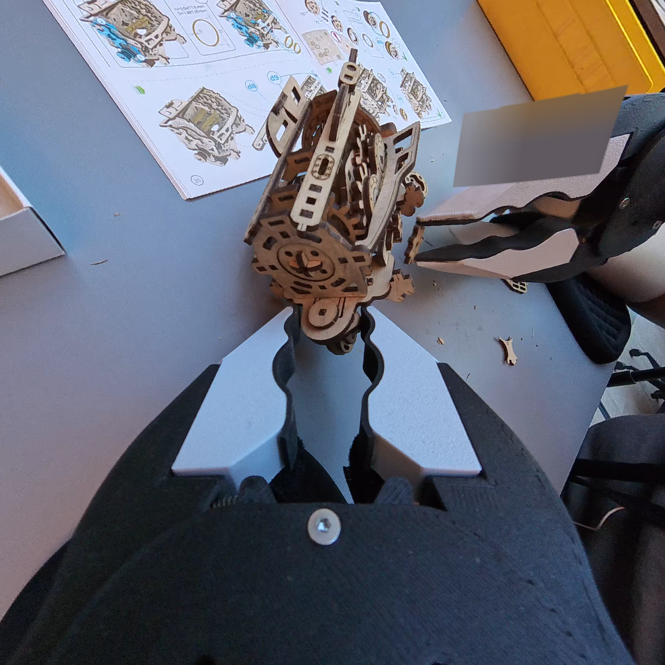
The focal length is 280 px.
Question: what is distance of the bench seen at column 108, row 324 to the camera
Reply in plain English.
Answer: The camera is 12.2 cm from the bench seen at column 108, row 324.

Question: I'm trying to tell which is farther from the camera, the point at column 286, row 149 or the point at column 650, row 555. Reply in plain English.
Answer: That would be the point at column 650, row 555.

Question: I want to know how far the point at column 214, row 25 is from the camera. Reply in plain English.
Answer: Depth: 18.3 cm.

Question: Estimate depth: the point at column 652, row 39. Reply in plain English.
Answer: I'd say 106.4 cm.

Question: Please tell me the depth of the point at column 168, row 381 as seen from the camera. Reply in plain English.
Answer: I'd say 12.7 cm.

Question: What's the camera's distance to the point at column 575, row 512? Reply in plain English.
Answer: I'd estimate 24.3 cm.

